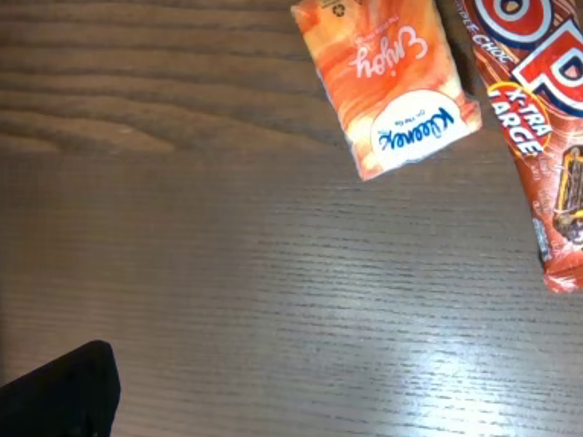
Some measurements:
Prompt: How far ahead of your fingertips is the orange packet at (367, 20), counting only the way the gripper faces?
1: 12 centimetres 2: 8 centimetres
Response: 1

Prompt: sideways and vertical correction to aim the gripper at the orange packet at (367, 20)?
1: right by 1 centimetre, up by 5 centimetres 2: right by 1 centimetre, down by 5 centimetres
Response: 1

